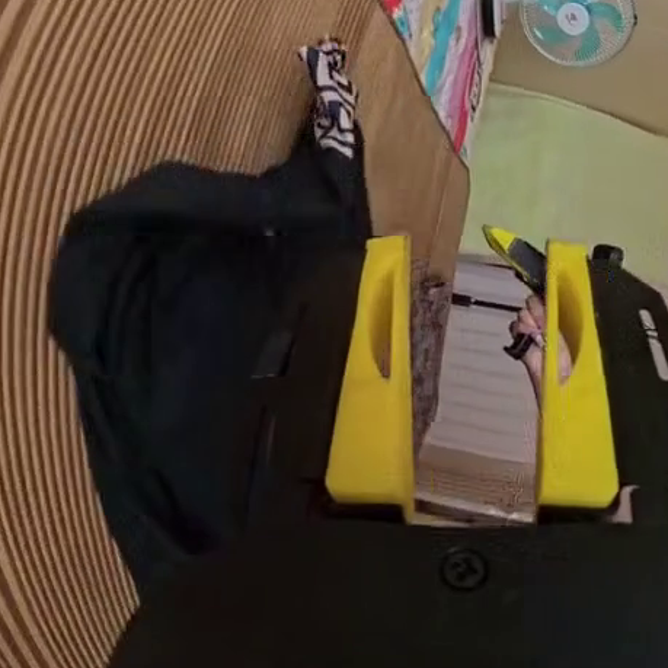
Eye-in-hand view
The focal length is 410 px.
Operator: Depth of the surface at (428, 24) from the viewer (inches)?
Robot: about 25.6 inches
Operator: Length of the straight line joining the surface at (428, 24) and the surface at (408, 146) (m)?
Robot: about 0.261 meters
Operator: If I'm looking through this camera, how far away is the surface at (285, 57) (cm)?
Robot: about 37.5 centimeters
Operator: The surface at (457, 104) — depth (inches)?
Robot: about 38.3 inches
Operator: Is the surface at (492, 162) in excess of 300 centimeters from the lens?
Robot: no
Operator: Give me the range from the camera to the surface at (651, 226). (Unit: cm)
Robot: about 177.3 centimeters
